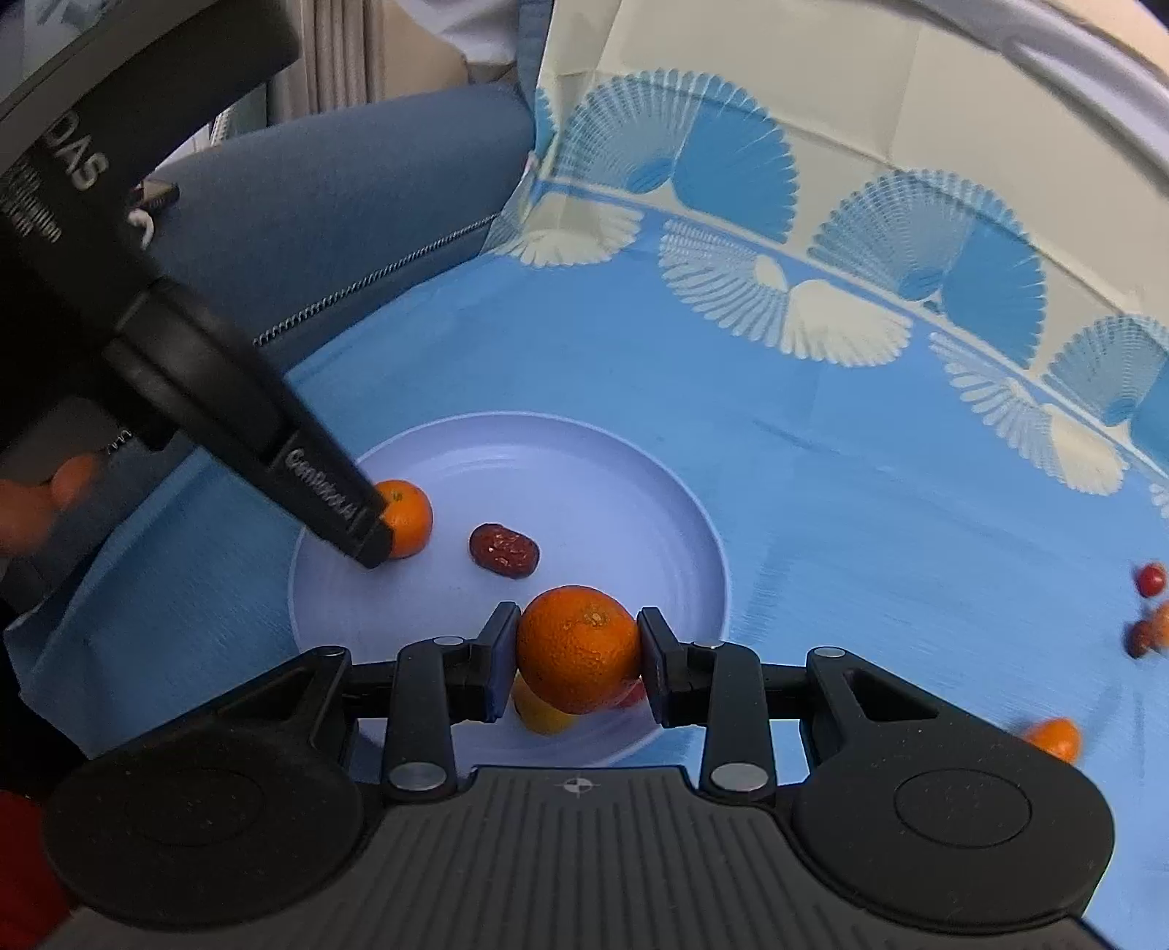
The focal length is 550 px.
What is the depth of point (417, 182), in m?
0.405
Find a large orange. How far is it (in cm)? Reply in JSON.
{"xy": [576, 646], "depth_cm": 12.3}
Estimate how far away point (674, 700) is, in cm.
9.4
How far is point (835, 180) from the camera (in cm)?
45.0
